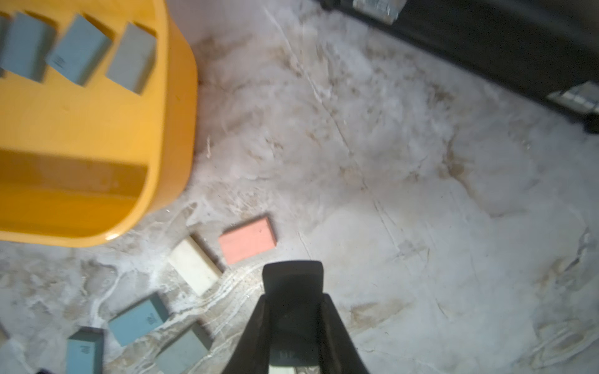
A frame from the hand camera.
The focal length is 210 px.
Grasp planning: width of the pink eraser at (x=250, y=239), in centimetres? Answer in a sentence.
Edge to edge, the pink eraser at (x=250, y=239) spans 2.5 centimetres.

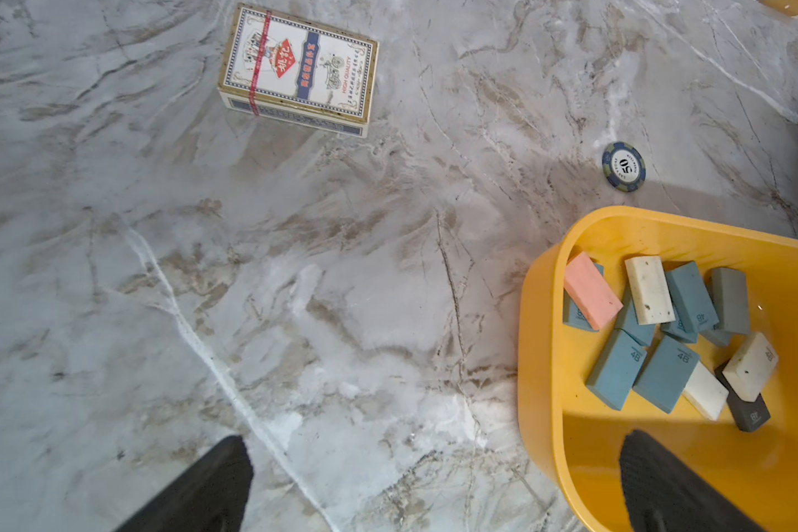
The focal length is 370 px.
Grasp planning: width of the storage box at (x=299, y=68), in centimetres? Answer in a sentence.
Edge to edge, the storage box at (x=299, y=68) spans 6.2 centimetres.

